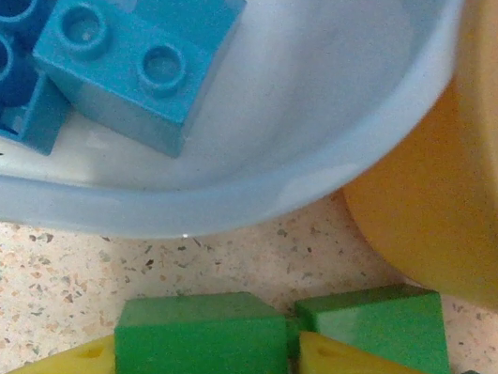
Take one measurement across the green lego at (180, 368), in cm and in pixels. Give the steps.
Physical size ≈ 3.8 cm
Opposite edges: (117, 371), (287, 364)
Size in pixels = √((287 − 117)² + (371 − 364)²) = 170 px
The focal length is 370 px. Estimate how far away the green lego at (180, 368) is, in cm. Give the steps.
Depth = focal length × physical size / size in pixels = 370 × 3.8 / 170 = 8.3 cm
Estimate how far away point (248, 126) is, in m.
0.113
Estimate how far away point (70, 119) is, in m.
0.105
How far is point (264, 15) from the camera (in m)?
0.115
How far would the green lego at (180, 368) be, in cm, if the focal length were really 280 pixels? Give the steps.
Depth = focal length × physical size / size in pixels = 280 × 3.8 / 170 = 6.3 cm
